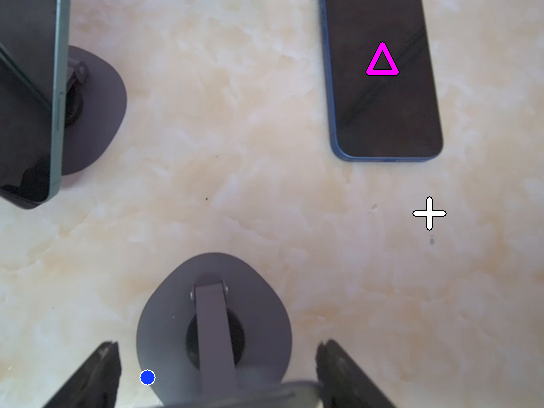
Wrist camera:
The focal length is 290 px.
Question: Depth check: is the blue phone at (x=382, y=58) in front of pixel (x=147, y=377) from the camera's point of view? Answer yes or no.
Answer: no

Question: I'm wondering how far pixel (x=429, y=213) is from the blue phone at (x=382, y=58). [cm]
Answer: 10.1

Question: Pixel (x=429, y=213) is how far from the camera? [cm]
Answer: 20.8

